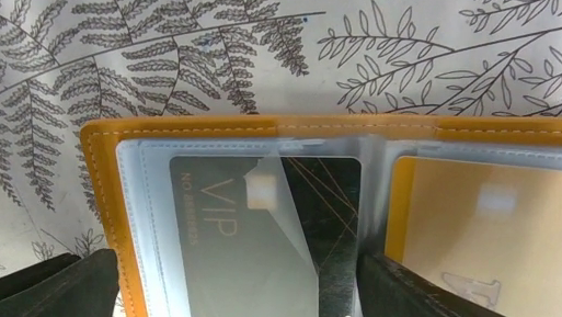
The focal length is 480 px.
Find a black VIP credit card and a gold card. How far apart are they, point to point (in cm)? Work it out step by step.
Black VIP credit card: pixel (264, 208), depth ~ 13.4 cm
Gold card: pixel (506, 231), depth ~ 12.1 cm
Offset across the image ~ 6.2 cm
Depth offset = 13.4 - 12.1 = 1.3 cm
Total distance = sqrt(offset across the image**2 + depth offset**2) = sqrt(6.2**2 + 1.3**2) = 6.3 cm
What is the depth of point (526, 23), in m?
0.113
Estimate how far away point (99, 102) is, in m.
0.142
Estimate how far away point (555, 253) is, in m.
0.120
